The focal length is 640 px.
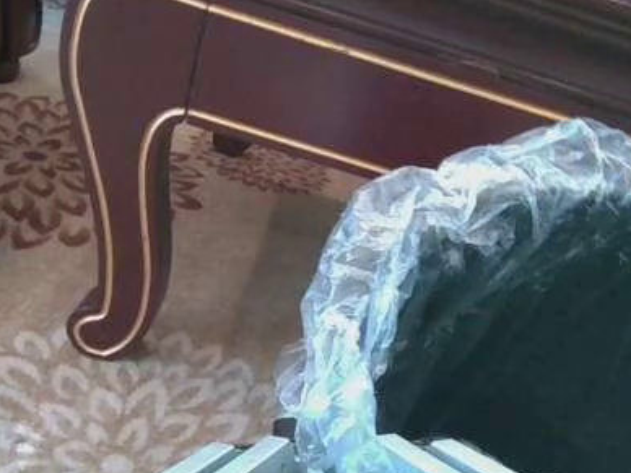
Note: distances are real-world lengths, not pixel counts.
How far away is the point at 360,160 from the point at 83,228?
53.2cm

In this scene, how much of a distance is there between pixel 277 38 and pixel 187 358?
0.404m

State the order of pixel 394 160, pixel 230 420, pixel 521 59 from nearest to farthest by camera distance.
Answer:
pixel 521 59
pixel 394 160
pixel 230 420

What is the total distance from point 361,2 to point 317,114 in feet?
0.324

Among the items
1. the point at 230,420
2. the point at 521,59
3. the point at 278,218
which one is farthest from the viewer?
the point at 278,218

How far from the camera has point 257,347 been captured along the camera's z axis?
827 mm

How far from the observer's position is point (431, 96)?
1.815 feet

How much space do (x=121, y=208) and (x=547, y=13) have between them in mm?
418

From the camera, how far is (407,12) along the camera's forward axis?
0.521 m

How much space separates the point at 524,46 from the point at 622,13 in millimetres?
70

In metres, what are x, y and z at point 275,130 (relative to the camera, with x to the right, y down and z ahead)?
(-0.036, -0.094, 0.582)

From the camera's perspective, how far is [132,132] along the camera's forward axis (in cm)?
60.0

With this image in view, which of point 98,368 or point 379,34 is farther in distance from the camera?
point 98,368

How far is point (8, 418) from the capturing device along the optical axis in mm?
611

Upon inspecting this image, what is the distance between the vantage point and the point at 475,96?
1.804 ft

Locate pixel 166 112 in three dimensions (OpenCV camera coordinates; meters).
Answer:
(-0.136, -0.112, 0.587)

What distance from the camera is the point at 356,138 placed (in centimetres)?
57.8

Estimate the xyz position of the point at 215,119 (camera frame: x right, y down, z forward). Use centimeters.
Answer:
(-9.1, -10.5, 58.3)

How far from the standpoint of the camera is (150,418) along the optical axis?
66.8 centimetres

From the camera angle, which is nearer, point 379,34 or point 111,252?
point 379,34

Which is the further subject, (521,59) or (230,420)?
(230,420)

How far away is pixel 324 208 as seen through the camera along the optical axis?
125.3 cm

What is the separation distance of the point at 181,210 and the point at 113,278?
1.345 ft
